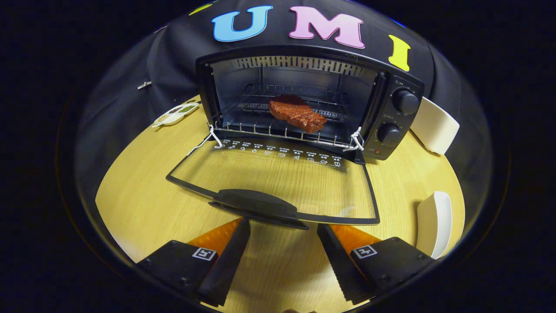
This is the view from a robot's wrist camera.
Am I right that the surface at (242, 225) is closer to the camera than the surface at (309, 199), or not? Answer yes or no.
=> yes
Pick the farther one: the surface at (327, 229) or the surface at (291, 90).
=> the surface at (291, 90)
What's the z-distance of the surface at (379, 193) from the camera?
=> 7 inches
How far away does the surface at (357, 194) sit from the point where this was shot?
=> 7 inches
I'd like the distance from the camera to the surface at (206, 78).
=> 6 inches
